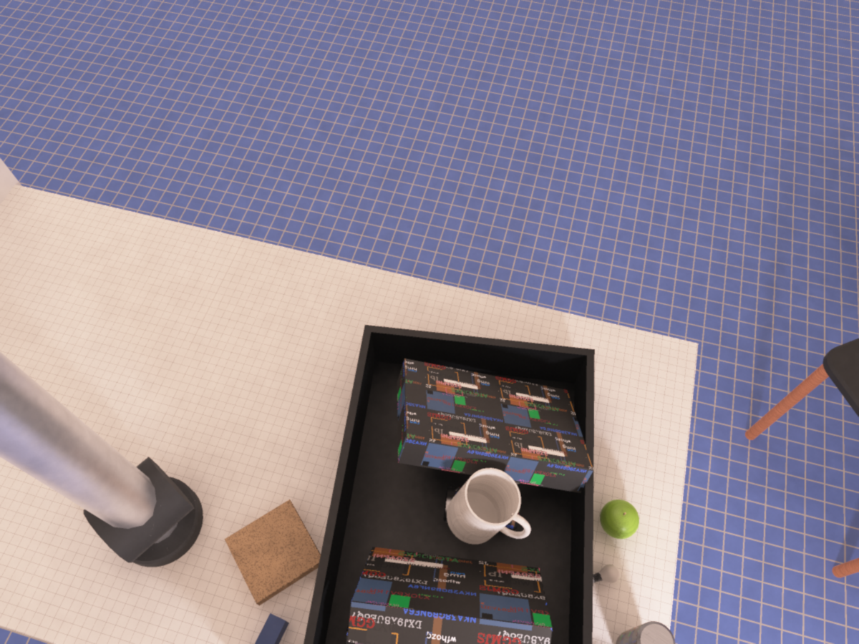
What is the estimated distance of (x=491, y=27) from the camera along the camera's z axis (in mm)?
2703

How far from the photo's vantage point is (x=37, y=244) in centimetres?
145.0

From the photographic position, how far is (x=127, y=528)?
102.8cm

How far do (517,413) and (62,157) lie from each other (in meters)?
2.007

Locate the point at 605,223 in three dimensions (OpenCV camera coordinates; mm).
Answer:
(566, -317, 2240)

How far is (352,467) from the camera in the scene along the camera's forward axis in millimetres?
1165

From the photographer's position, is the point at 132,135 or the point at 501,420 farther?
the point at 132,135

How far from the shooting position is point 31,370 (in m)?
1.309

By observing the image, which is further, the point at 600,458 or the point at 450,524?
the point at 600,458

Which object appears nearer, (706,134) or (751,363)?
(751,363)

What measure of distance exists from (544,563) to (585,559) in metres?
0.126

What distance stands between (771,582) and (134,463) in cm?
149.2

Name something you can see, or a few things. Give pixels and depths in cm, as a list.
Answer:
- bulb (607,574): 110.5 cm

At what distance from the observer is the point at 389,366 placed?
4.296 feet

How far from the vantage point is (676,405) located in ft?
4.177

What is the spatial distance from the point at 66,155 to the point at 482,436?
2.015 m

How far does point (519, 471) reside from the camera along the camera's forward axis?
3.482 feet

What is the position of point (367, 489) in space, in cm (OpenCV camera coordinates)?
(-10.6, 28.8, 119.5)
